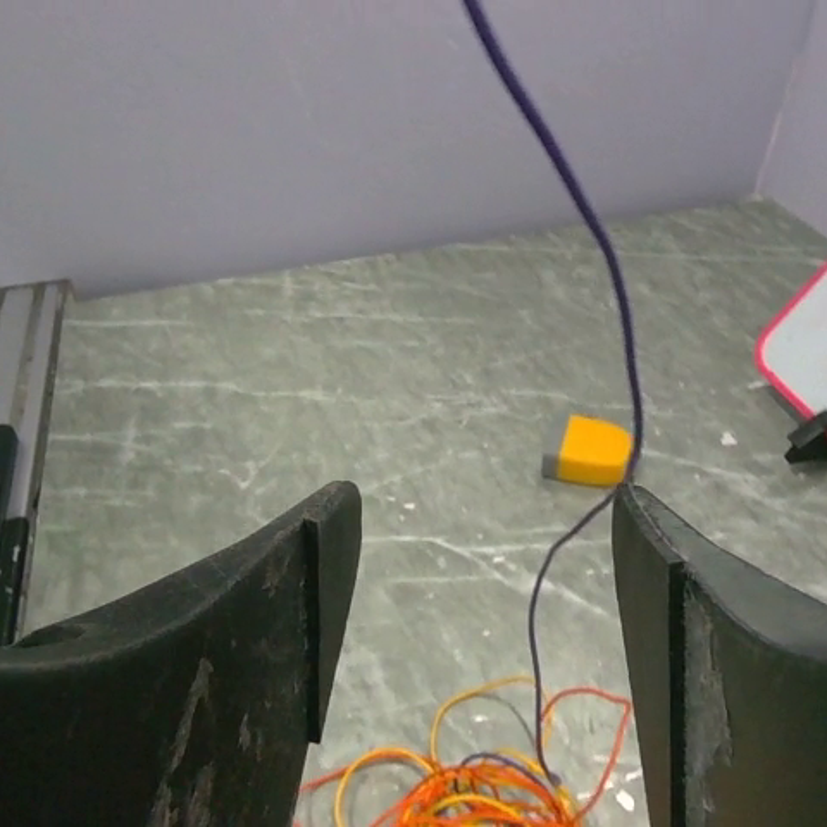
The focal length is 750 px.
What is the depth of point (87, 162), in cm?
57.7
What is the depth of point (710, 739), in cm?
7.3
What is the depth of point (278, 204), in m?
0.653
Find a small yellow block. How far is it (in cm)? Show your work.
Pixel: (588, 448)
Edges: (549, 444), (627, 459)
Size in pixels = sqrt((627 - 549)^2 + (459 - 444)^2) = 79 px
Actual size: about 4.9 cm
Depth = focal length * actual size / size in pixels = 750 * 4.9 / 79 = 46.5 cm
